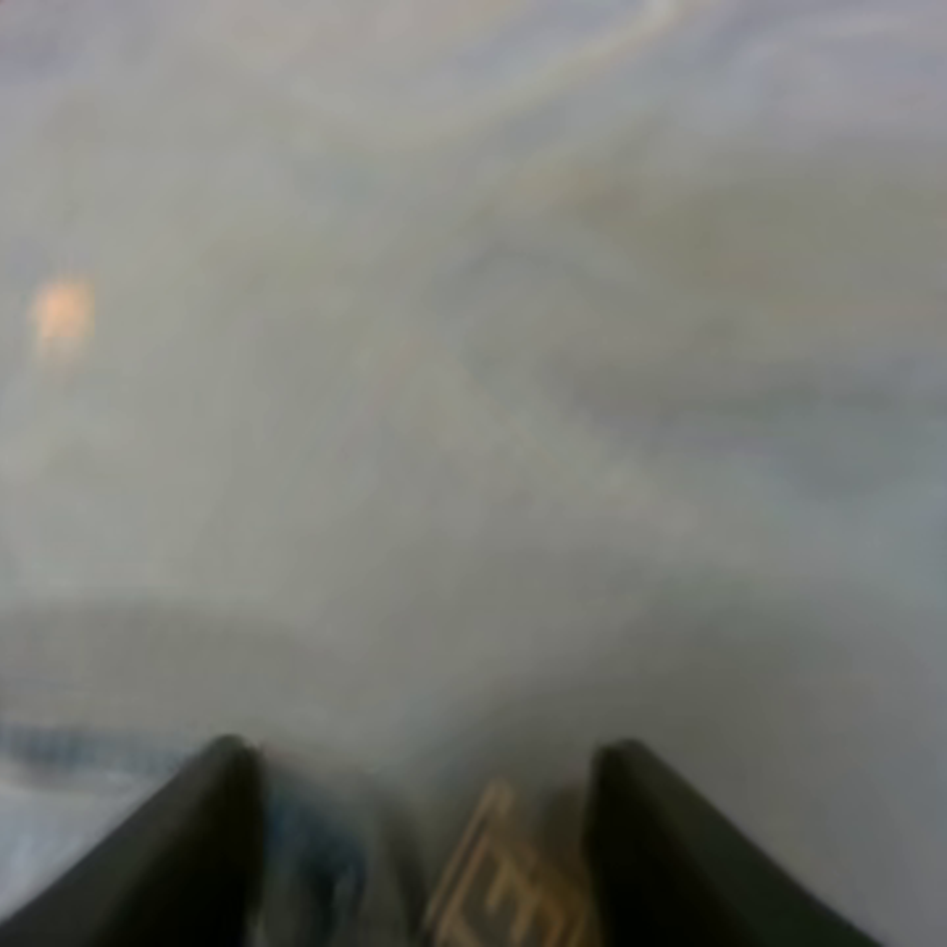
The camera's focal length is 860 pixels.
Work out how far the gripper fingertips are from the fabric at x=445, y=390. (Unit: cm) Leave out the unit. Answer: 6.8
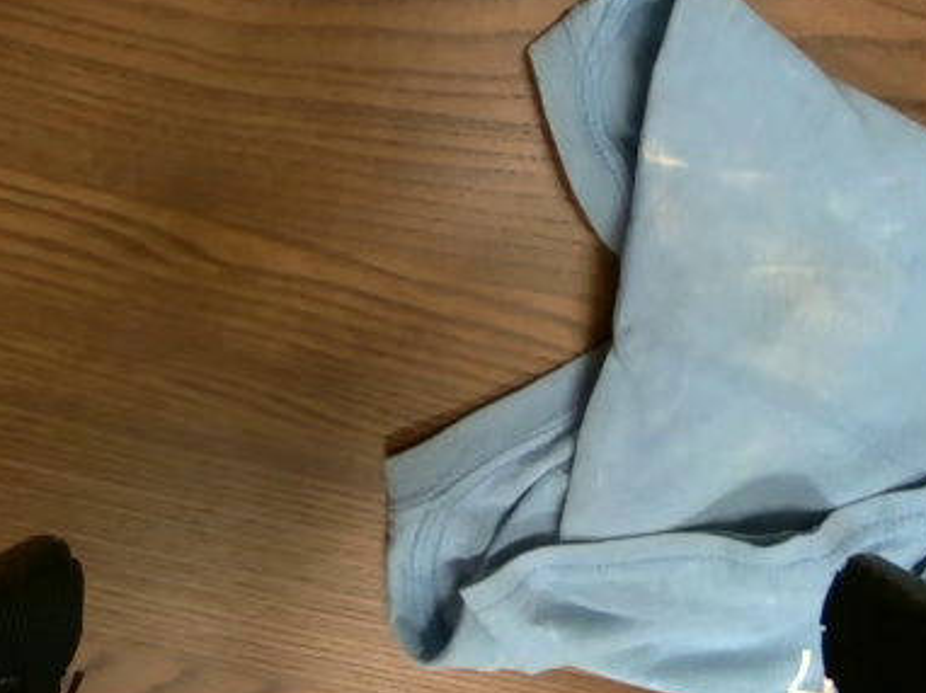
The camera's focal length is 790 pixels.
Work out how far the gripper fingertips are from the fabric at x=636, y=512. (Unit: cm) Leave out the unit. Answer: 18.0
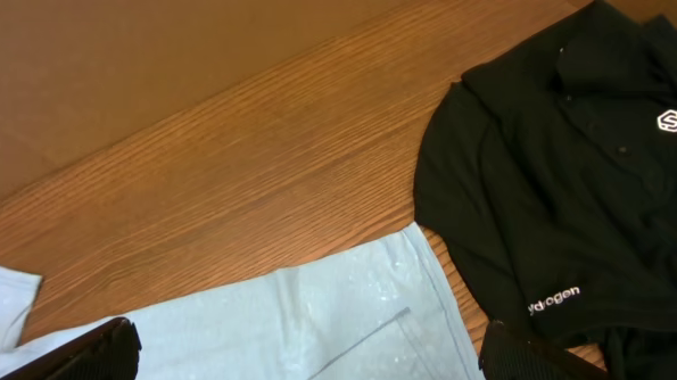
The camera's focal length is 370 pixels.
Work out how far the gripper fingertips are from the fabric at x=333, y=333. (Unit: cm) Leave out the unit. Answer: 25.4
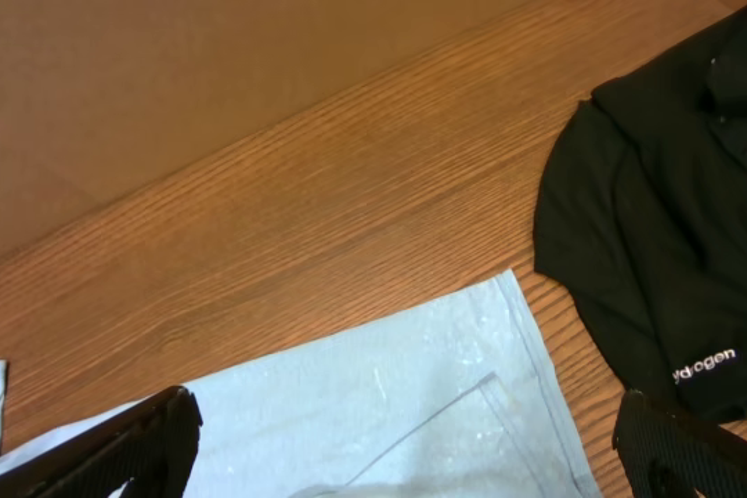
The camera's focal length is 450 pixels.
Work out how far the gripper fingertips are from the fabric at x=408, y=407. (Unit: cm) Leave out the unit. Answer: 25.5
